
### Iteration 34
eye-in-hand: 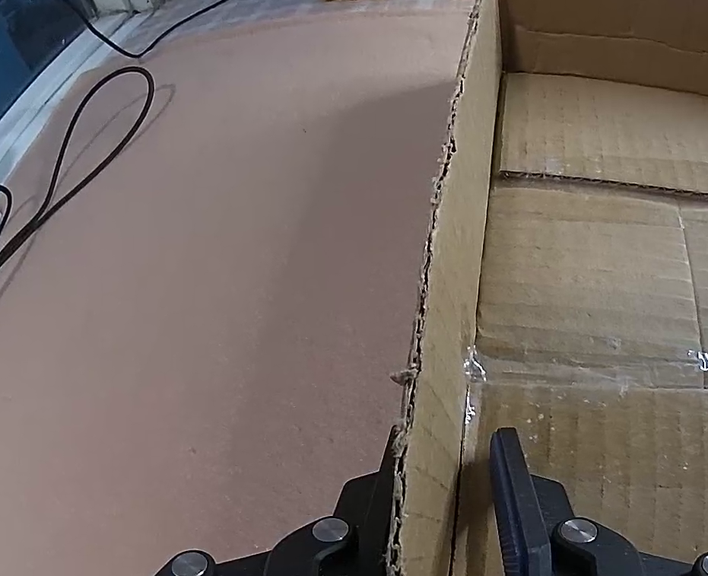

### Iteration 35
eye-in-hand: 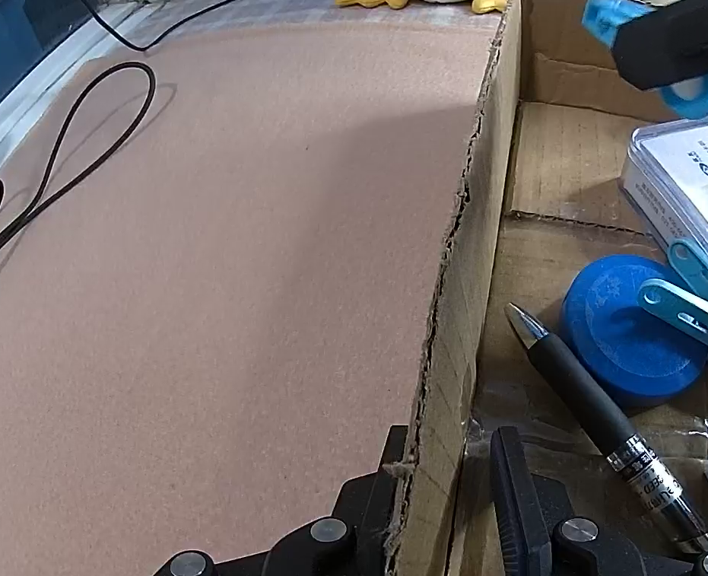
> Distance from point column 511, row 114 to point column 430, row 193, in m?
About 0.048 m apart.
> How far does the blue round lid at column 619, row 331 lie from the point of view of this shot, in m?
The camera is 0.118 m from the blue round lid at column 619, row 331.
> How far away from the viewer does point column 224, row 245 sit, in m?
It's 0.192 m away.
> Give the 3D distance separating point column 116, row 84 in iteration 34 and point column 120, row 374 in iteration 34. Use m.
It's about 0.287 m.
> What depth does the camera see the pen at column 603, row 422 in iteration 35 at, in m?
The depth is 0.107 m.
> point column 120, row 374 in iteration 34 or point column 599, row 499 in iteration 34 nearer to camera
That would be point column 599, row 499 in iteration 34.
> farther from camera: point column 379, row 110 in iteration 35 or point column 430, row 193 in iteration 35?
The farther one is point column 379, row 110 in iteration 35.
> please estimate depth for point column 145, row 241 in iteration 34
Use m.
Maybe 0.216 m.
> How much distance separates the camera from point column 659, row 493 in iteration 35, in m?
Estimated at 0.093 m.
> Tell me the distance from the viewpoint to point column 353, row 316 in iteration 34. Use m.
It's roughly 0.164 m from the lens.
